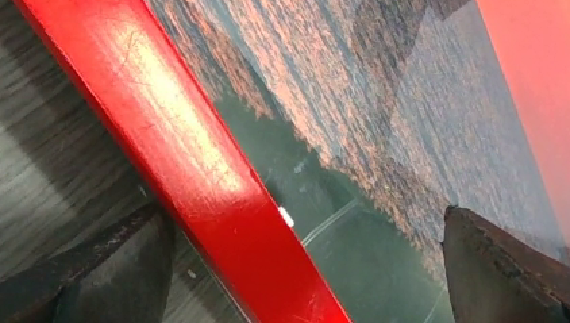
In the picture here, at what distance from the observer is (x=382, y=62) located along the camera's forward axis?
193mm

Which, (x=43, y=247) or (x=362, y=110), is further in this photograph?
(x=362, y=110)

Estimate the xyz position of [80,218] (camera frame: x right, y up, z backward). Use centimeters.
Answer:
(-4.8, -1.3, -14.1)

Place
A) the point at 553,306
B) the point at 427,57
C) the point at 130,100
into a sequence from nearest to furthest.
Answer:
the point at 553,306 → the point at 130,100 → the point at 427,57

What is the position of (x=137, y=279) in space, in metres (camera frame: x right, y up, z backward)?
(-0.030, -0.024, -0.121)

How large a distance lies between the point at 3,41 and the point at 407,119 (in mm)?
128

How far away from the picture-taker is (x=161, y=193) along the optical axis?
0.129m

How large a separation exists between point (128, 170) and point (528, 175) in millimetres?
182

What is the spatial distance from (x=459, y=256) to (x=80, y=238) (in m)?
0.088

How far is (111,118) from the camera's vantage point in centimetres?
12.0

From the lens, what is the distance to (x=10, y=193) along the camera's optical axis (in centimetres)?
13.1

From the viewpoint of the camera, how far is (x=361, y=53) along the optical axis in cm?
18.7

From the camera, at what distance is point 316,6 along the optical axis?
175 millimetres

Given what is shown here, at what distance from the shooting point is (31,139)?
13.4cm

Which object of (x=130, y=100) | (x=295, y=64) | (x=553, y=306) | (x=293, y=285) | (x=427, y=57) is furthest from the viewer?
(x=427, y=57)

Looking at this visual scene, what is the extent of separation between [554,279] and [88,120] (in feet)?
0.348

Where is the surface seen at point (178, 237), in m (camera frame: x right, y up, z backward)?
(-0.028, -0.020, -0.156)

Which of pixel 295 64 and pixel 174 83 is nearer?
pixel 174 83

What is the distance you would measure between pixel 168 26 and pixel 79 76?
3.6 centimetres

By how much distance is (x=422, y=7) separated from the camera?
0.204 m

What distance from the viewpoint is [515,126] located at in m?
0.245

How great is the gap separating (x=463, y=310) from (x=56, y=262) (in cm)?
8.4

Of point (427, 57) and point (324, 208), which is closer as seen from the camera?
point (324, 208)
